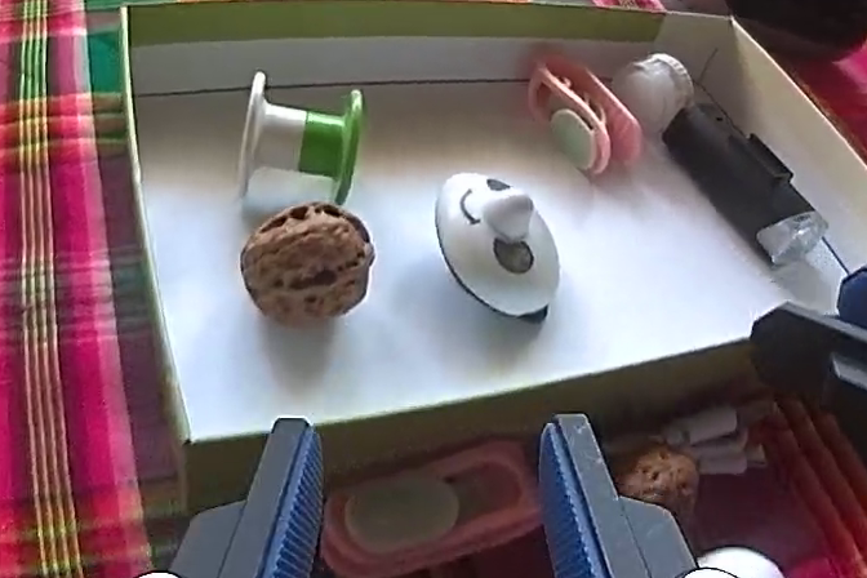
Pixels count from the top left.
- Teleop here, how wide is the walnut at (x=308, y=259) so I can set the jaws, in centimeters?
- Roughly 3.1 centimeters.
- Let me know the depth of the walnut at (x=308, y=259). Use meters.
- The depth is 0.180 meters.
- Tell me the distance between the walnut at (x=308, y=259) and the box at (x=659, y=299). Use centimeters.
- About 11.2 centimeters, straight-line.
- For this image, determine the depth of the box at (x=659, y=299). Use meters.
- It's roughly 0.233 meters from the lens.
